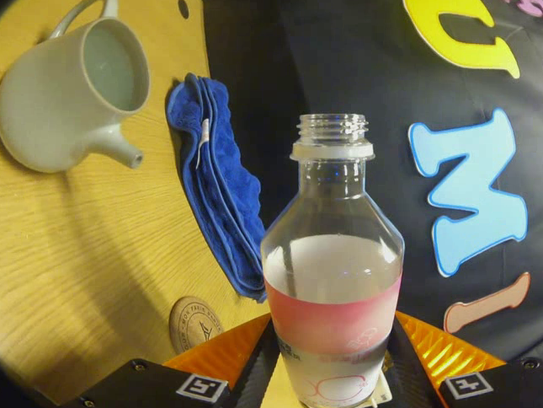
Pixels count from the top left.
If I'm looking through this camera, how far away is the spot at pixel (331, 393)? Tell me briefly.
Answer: The depth is 10.8 centimeters.
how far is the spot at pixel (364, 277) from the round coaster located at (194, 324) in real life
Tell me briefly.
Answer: That's roughly 18.2 centimeters.
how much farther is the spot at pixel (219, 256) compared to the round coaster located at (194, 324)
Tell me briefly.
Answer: Around 10.3 centimeters deeper.
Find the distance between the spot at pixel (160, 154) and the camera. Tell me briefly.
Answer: Estimated at 28.1 centimeters.
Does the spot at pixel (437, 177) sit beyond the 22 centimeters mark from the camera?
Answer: Yep
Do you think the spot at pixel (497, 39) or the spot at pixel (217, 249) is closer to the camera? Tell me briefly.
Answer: the spot at pixel (217, 249)
